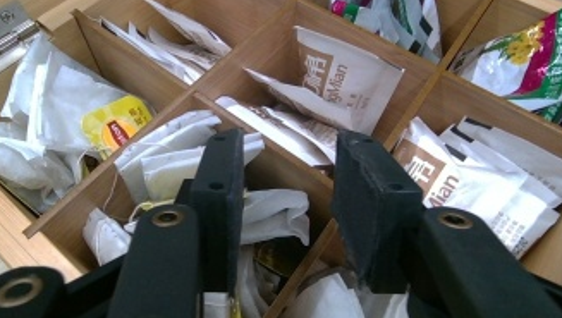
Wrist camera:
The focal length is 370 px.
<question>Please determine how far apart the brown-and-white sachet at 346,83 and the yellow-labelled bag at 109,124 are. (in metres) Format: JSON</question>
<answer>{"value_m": 0.103}</answer>
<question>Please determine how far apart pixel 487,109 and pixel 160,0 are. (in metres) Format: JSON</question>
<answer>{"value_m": 0.161}</answer>
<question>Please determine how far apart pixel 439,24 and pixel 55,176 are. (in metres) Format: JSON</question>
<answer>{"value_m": 0.194}</answer>
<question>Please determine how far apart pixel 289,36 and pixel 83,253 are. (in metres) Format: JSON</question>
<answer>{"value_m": 0.123}</answer>
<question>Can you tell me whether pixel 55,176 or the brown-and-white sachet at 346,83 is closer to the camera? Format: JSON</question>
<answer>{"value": "pixel 55,176"}</answer>
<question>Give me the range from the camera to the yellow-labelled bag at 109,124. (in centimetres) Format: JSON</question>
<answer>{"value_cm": 14.0}</answer>
